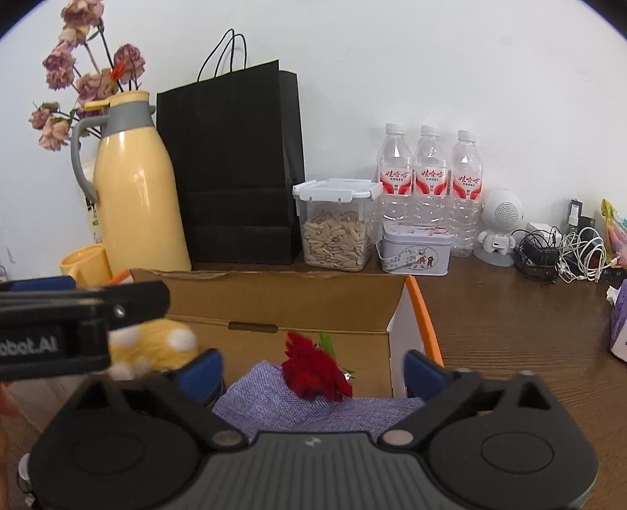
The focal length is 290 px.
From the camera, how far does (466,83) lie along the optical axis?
38.0 centimetres

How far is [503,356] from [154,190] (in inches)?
19.19

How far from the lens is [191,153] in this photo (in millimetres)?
436

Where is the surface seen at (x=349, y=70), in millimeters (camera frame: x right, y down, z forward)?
(62, -379, 415)

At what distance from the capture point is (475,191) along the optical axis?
420 millimetres

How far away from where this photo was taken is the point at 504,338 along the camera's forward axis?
278 millimetres

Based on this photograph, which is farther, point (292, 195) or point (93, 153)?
point (93, 153)

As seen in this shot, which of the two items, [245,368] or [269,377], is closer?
[269,377]

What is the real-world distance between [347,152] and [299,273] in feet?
1.043

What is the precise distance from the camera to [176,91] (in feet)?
1.279

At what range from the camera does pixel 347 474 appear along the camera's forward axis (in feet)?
0.150

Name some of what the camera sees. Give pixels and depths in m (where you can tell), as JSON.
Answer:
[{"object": "yellow jug", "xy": [137, 184], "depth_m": 0.336}, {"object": "closed white tin", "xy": [415, 249], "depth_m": 0.408}, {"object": "purple cloth", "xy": [306, 408], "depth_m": 0.181}, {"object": "red flower", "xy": [314, 371]}, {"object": "black paper bag", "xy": [235, 165], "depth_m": 0.425}, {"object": "clear lidded container", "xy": [335, 224]}]

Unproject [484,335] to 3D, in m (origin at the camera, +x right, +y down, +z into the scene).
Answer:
(0.194, 0.059, 0.287)

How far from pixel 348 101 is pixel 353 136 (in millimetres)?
69

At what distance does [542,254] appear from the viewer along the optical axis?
1.350 ft

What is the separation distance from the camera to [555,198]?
427 mm

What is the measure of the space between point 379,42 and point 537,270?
0.491m
